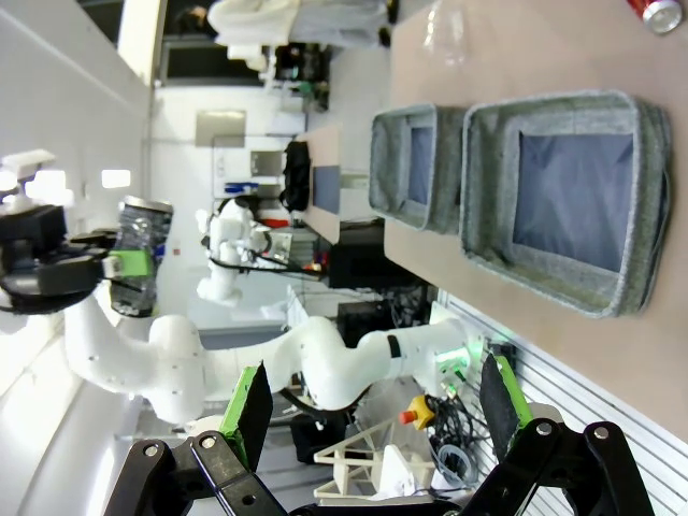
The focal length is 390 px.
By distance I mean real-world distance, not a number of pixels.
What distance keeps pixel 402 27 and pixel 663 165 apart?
29.89 inches

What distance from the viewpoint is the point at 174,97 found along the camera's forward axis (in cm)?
538.1

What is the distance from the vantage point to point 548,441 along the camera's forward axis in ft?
0.29

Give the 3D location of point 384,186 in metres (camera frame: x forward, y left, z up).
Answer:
(0.885, -0.098, 0.186)

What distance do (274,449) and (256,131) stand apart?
4673mm

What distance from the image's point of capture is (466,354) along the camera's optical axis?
35.03 inches

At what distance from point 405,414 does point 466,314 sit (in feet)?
1.14

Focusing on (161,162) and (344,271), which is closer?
(344,271)

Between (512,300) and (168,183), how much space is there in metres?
6.11

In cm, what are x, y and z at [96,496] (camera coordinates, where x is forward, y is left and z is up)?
(222.2, 186.6, -173.7)

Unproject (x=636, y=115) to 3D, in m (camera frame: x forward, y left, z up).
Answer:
(0.257, -0.260, 0.134)

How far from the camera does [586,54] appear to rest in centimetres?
36.6

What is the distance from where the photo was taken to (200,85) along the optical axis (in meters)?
5.46

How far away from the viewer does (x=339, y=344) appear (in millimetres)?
854

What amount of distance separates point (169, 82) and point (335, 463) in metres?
5.75

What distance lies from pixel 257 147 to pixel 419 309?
14.534ft

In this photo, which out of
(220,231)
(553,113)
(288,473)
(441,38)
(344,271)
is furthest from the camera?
(288,473)

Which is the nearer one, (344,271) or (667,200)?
(667,200)

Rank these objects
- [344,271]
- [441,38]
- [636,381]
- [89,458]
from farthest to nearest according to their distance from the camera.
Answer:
1. [89,458]
2. [344,271]
3. [441,38]
4. [636,381]

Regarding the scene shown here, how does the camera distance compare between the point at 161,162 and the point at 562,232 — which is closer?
the point at 562,232

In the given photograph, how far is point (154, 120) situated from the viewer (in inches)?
212.23

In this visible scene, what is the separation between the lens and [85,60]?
8.425 feet

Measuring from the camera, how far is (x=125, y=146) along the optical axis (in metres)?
4.12
